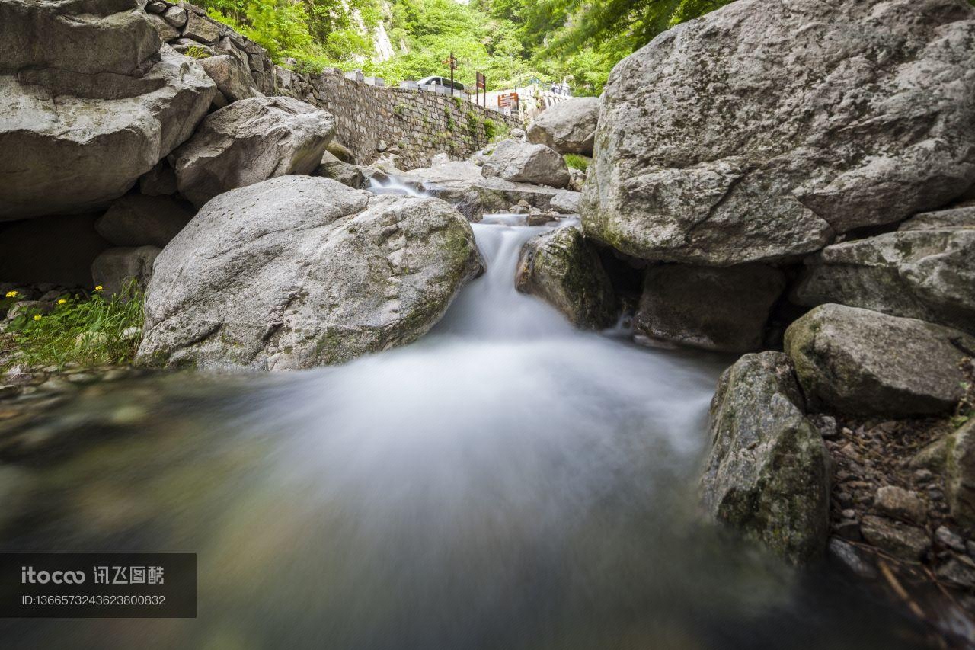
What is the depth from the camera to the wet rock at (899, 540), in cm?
169.9
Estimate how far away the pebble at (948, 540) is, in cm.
161.3
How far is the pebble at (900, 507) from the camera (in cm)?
177.2
